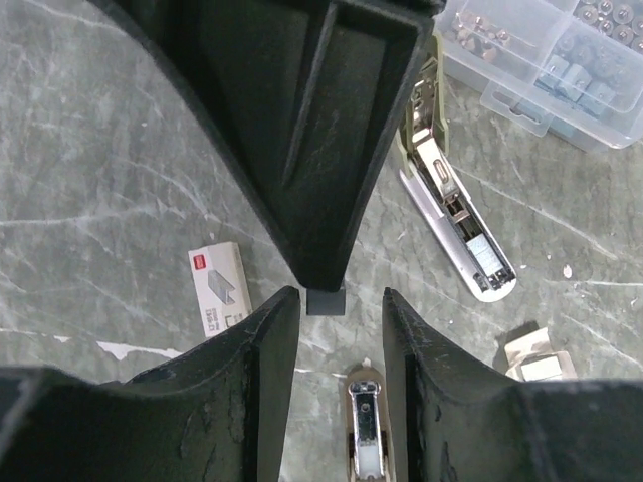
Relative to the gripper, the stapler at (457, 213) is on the right.
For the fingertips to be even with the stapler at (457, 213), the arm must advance 9.4 cm.
